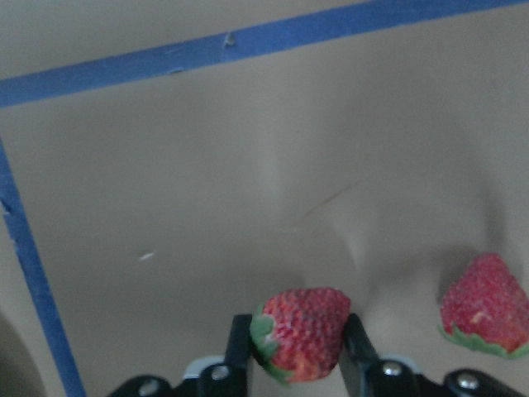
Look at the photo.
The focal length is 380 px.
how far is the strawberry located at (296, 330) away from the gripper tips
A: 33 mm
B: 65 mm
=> A: 33 mm
